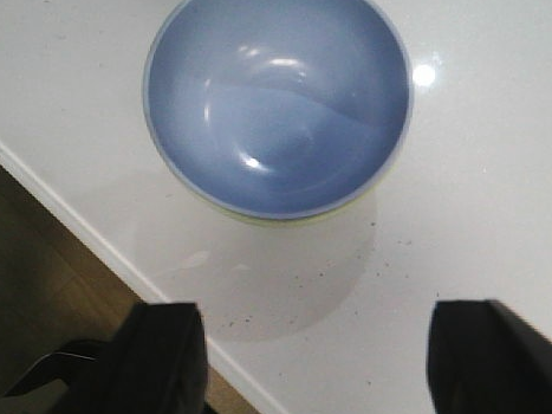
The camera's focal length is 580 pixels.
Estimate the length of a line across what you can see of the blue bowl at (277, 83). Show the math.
True size ~ 13.4 cm
Edge pixels: (144, 108), (408, 79)
Size in the image = sqrt((408 - 144)**2 + (108 - 79)**2) = 266 px
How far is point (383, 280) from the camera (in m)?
0.327
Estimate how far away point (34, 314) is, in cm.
99.8
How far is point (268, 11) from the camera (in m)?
0.321
